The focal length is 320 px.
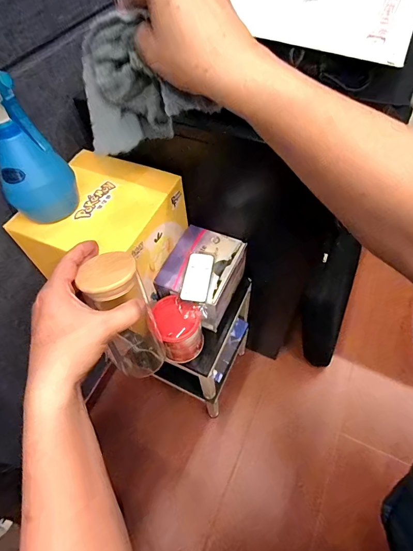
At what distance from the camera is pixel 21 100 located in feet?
1.33

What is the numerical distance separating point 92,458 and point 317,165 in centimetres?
31.6

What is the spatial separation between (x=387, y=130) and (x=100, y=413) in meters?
0.76

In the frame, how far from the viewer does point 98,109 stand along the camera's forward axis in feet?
1.15

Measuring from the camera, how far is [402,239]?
256mm

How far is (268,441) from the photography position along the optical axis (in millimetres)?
795

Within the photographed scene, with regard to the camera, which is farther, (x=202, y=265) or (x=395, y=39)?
(x=202, y=265)

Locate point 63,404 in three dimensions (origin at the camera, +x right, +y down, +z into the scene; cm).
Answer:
(-12.3, 11.1, 27.4)

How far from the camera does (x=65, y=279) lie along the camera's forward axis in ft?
1.04

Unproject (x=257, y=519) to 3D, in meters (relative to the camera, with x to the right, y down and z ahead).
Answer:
(0.113, 0.544, 0.716)

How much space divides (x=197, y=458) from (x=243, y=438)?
0.12m

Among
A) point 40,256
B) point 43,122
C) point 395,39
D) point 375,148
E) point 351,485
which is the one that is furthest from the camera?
point 351,485

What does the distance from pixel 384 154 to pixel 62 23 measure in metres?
0.44

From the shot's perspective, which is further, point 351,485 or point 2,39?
point 351,485

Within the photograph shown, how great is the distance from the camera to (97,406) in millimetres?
736

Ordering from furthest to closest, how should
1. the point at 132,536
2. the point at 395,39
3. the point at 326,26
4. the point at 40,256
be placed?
the point at 132,536
the point at 40,256
the point at 326,26
the point at 395,39

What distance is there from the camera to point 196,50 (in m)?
0.23

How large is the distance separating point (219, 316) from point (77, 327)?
0.912 ft

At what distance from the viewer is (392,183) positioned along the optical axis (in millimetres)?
237

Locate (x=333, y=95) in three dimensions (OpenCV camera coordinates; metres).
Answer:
(0.096, -0.137, 0.243)

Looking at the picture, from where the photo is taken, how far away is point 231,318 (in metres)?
0.58

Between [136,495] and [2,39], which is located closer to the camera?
[2,39]

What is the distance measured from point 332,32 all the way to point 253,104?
23.1 cm
